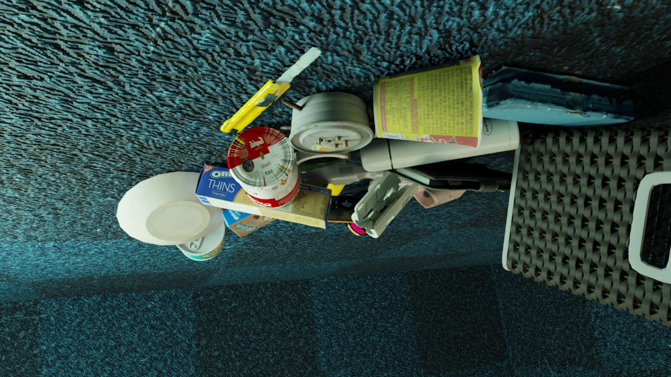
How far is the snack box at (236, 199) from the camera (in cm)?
75.8
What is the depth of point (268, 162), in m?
0.632
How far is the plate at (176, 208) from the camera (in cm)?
82.2
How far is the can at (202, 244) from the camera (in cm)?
98.0
